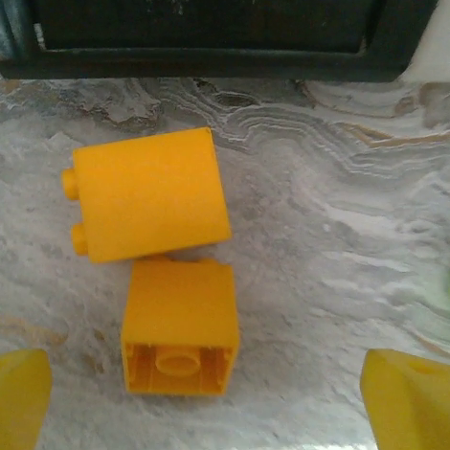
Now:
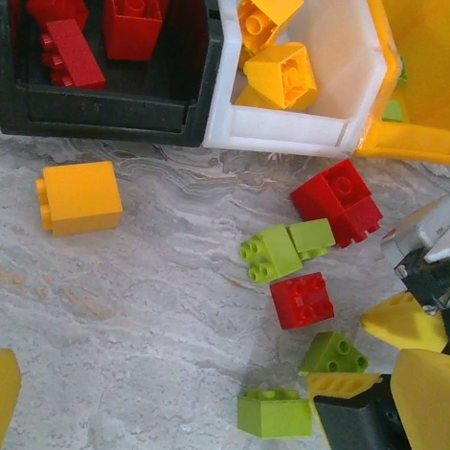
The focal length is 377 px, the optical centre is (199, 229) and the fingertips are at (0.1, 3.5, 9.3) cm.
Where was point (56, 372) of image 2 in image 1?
out of view
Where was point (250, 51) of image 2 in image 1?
out of view
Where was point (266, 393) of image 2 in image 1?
out of view
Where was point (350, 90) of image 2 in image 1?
out of view
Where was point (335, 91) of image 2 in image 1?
out of view
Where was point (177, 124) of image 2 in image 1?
[356, 34]
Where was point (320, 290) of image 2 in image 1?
out of view
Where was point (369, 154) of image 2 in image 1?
out of view
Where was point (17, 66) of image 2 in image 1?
out of view
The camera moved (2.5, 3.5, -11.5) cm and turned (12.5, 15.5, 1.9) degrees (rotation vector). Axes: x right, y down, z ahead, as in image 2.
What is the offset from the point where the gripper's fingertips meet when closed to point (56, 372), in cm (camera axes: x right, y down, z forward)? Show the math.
Same point in image 1: out of view, so can't triangulate
Depth by eye ≈ 20.5 cm
Right of the camera ≈ -7.9 cm
Down from the camera ≈ 7.9 cm
Offset = (right, down, depth) - fingertips = (-7.9, 7.9, 20.5) - (0.1, 3.5, 9.3) = (-8.0, 4.4, 11.2) cm
Would closing now pinch that exact spot? no
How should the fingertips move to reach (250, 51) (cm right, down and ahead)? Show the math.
Same point in image 1: out of view, so can't triangulate
Depth by eye ≈ 28.0 cm
Right of the camera ≈ 3.8 cm
Down from the camera ≈ -13.4 cm
Offset = (right, down, depth) - fingertips = (3.8, -13.4, 28.0) - (0.1, 3.5, 9.3) = (3.7, -16.9, 18.7) cm
Would closing now pinch that exact spot? no
